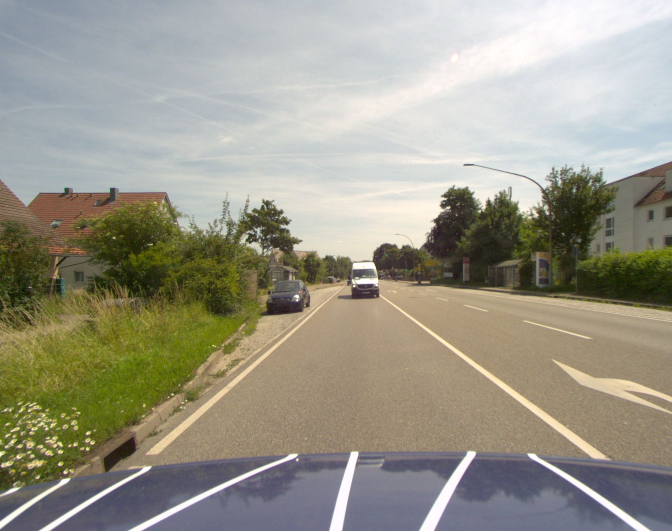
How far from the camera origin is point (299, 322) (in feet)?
43.2

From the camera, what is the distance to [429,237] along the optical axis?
52.1 m

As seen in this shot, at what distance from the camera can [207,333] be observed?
9.31 metres

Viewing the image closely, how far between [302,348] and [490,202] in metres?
37.1

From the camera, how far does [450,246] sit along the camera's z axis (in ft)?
170

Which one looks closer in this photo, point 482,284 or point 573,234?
point 573,234

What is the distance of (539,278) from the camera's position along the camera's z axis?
26489mm

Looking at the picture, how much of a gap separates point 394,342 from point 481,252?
34366 millimetres

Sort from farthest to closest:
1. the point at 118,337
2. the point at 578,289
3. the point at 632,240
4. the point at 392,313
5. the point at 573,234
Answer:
the point at 632,240 > the point at 573,234 > the point at 578,289 > the point at 392,313 > the point at 118,337

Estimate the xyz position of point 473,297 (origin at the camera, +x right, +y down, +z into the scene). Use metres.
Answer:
(9.20, 2.12, 22.44)

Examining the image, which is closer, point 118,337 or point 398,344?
point 118,337

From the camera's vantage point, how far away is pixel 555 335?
8.32m

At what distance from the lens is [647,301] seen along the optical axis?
15125mm

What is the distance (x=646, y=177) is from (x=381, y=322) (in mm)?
39572

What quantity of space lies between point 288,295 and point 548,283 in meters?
21.3

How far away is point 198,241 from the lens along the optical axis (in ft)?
52.5

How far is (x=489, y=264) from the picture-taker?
38.6 m

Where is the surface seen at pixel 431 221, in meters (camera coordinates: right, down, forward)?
(15.48, -6.99, 55.04)

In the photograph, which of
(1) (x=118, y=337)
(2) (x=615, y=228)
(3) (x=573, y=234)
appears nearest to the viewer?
(1) (x=118, y=337)

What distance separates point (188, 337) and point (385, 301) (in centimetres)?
1426

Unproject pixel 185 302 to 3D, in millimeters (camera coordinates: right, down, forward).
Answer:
(-4810, 1227, 11414)

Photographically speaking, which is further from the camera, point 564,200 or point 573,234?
point 573,234

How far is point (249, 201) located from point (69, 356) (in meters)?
10.3
